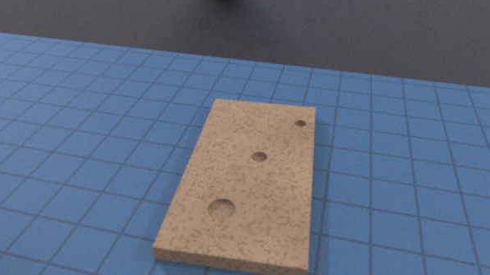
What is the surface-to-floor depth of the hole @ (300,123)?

0.4 cm

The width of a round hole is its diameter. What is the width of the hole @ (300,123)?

1.0 cm

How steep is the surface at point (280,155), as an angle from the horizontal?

0 deg

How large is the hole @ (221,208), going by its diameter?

1.9 cm

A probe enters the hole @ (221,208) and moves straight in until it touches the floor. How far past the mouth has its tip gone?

0.3 cm

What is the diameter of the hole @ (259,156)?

1.3 cm

